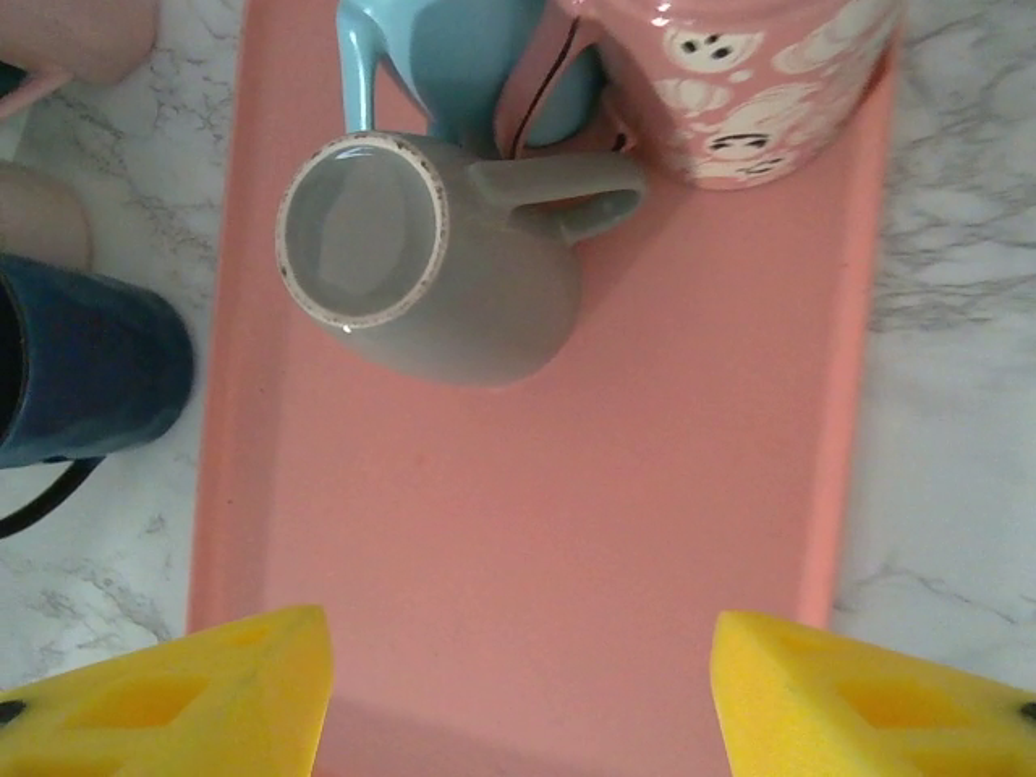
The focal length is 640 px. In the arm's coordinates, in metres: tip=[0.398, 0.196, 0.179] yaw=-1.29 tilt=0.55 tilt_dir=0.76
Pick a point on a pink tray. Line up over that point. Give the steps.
Pink tray: pixel (534, 536)
Going straight down, the gripper lands at: (636, 507)
Gap right in the image ~ -0.040 m
Gap up in the image ~ -0.013 m
Image right, in the arm's axes = (cos(yaw), sin(yaw)) = (cos(-1.29), sin(-1.29)) = (0.277, -0.961)
Image up, in the arm's axes = (-sin(yaw), cos(yaw)) = (0.961, 0.277)
Move = gap right * image right + gap up * image up = -0.040 * (0.277, -0.961) + (-0.013) * (0.961, 0.277) = (-0.024, 0.035) m
New position = tip + move = (0.398, 0.196) + (-0.024, 0.035) = (0.374, 0.231) m
Distance to move = sqrt((-0.024)**2 + 0.035**2) = 0.042 m
Lined up already (within 0.02 m)? 0.042 >= 0.02, so no
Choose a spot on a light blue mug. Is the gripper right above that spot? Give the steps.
Light blue mug: pixel (455, 67)
Going straight down, the gripper lands at: (636, 507)
Gap right in the image ~ -0.045 m
Gap up in the image ~ 0.140 m
Image right, in the arm's axes = (cos(yaw), sin(yaw)) = (cos(-1.29), sin(-1.29)) = (0.277, -0.961)
Image up, in the arm's axes = (-sin(yaw), cos(yaw)) = (0.961, 0.277)
Move = gap right * image right + gap up * image up = -0.045 * (0.277, -0.961) + 0.140 * (0.961, 0.277) = (0.122, 0.082) m
New position = tip + move = (0.398, 0.196) + (0.122, 0.082) = (0.520, 0.278) m
Distance to move = sqrt(0.122**2 + 0.082**2) = 0.147 m
Lined up (within 0.02 m)? 0.147 >= 0.02, so no
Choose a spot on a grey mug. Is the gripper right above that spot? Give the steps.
Grey mug: pixel (429, 267)
Going straight down, the gripper lands at: (636, 507)
Gap right in the image ~ -0.040 m
Gap up in the image ~ 0.071 m
Image right, in the arm's axes = (cos(yaw), sin(yaw)) = (cos(-1.29), sin(-1.29)) = (0.277, -0.961)
Image up, in the arm's axes = (-sin(yaw), cos(yaw)) = (0.961, 0.277)
Move = gap right * image right + gap up * image up = -0.040 * (0.277, -0.961) + 0.071 * (0.961, 0.277) = (0.057, 0.058) m
New position = tip + move = (0.398, 0.196) + (0.057, 0.058) = (0.455, 0.254) m
Distance to move = sqrt(0.057**2 + 0.058**2) = 0.081 m
Lined up (within 0.02 m)? 0.081 >= 0.02, so no
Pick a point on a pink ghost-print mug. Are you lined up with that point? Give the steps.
Pink ghost-print mug: pixel (745, 83)
Going straight down, the gripper lands at: (636, 507)
Gap right in the image ~ 0.037 m
Gap up in the image ~ 0.114 m
Image right, in the arm's axes = (cos(yaw), sin(yaw)) = (cos(-1.29), sin(-1.29)) = (0.277, -0.961)
Image up, in the arm's axes = (-sin(yaw), cos(yaw)) = (0.961, 0.277)
Move = gap right * image right + gap up * image up = 0.037 * (0.277, -0.961) + 0.114 * (0.961, 0.277) = (0.120, -0.004) m
New position = tip + move = (0.398, 0.196) + (0.120, -0.004) = (0.518, 0.192) m
Distance to move = sqrt(0.120**2 + (-0.004)**2) = 0.120 m
Lined up (within 0.02 m)? 0.120 >= 0.02, so no
